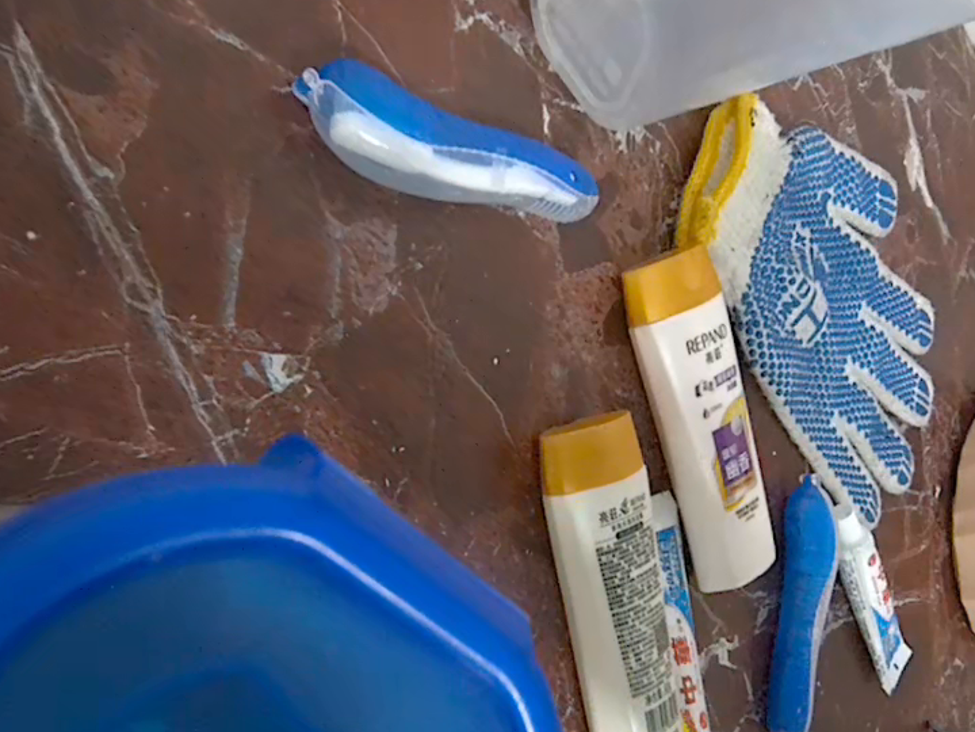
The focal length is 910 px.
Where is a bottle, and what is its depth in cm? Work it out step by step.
Pixel: (673, 294)
Opposite edges: (661, 259), (748, 580)
Size in the image = sqrt((748 - 661)^2 + (580 - 259)^2) = 333 px
True size ≈ 11.7 cm
Depth = focal length * true size / size in the image = 910 * 11.7 / 333 = 32.0 cm
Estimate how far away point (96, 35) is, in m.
0.212
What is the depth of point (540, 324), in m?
0.308
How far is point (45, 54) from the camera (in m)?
0.205
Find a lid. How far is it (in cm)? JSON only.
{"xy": [592, 452], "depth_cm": 29.3}
